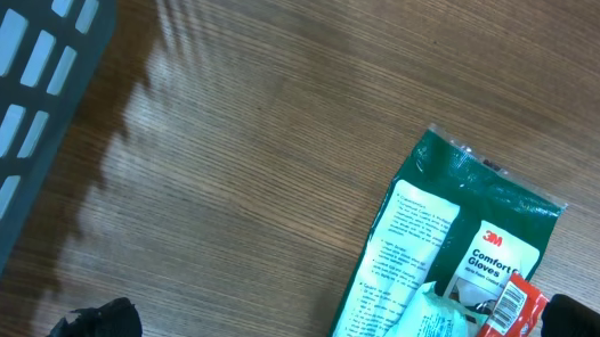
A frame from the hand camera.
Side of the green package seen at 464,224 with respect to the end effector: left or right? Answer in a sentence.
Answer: Aligning the TCP with the green package seen at 464,224 requires a shift to the right.
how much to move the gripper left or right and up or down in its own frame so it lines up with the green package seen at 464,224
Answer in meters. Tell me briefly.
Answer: Go 0.084 m to the right and 0.072 m down.
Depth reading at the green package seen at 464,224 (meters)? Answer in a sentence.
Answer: The green package seen at 464,224 has a depth from the camera of 0.272 m.
